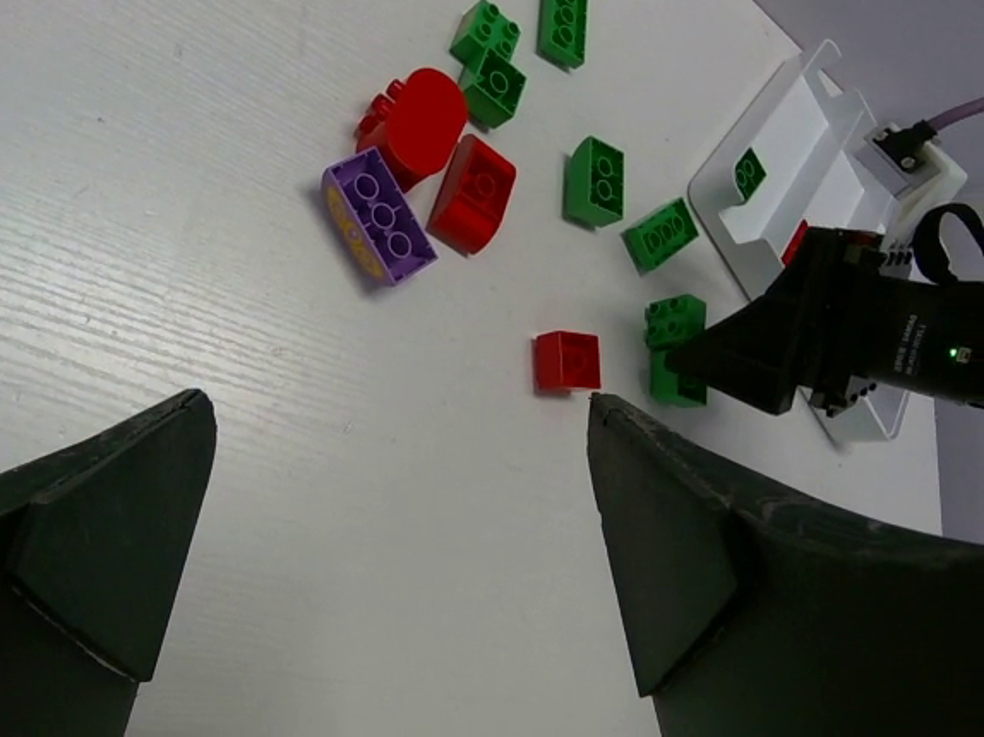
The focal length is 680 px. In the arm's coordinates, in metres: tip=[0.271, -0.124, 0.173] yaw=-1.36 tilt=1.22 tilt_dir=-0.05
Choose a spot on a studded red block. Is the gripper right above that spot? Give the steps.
Studded red block: at (414, 124)
Going straight down, the gripper lands at: (183, 452)
Offset right in the picture ≈ 0.084 m
Offset up in the picture ≈ 0.162 m
Picture right, in the arm's axes = (cos(yaw), sin(yaw)) = (cos(-1.36), sin(-1.36)) = (0.209, -0.978)
Picture up, in the arm's axes = (-sin(yaw), cos(yaw)) = (0.978, 0.209)
Move = offset right × picture right + offset up × picture up = 0.084 × (0.209, -0.978) + 0.162 × (0.978, 0.209) = (0.176, -0.048) m
Goal = tip + move = (0.271, -0.124) + (0.176, -0.048) = (0.447, -0.172) m
Length of the move = √(0.176² + (-0.048)²) = 0.182 m
Lined up (within 0.02 m)? 0.182 ≥ 0.02, so no
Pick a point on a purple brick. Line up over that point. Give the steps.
Purple brick: at (384, 235)
Going straight down, the gripper lands at: (183, 452)
Offset right in the picture ≈ 0.080 m
Offset up in the picture ≈ 0.109 m
Picture right, in the arm's axes = (cos(yaw), sin(yaw)) = (cos(-1.36), sin(-1.36)) = (0.209, -0.978)
Picture up, in the arm's axes = (-sin(yaw), cos(yaw)) = (0.978, 0.209)
Move = offset right × picture right + offset up × picture up = 0.080 × (0.209, -0.978) + 0.109 × (0.978, 0.209) = (0.123, -0.055) m
Goal = tip + move = (0.271, -0.124) + (0.123, -0.055) = (0.394, -0.179) m
Length of the move = √(0.123² + (-0.055)²) = 0.135 m
Already lined up (within 0.02 m)? 0.135 ≥ 0.02, so no
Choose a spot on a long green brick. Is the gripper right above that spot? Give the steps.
Long green brick: at (563, 9)
Going straight down, the gripper lands at: (183, 452)
Offset right in the picture ≈ 0.208 m
Offset up in the picture ≈ 0.299 m
Picture right, in the arm's axes = (cos(yaw), sin(yaw)) = (cos(-1.36), sin(-1.36)) = (0.209, -0.978)
Picture up, in the arm's axes = (-sin(yaw), cos(yaw)) = (0.978, 0.209)
Move = offset right × picture right + offset up × picture up = 0.208 × (0.209, -0.978) + 0.299 × (0.978, 0.209) = (0.336, -0.141) m
Goal = tip + move = (0.271, -0.124) + (0.336, -0.141) = (0.607, -0.265) m
Length of the move = √(0.336² + (-0.141)²) = 0.364 m
Lined up (within 0.02 m)? 0.364 ≥ 0.02, so no
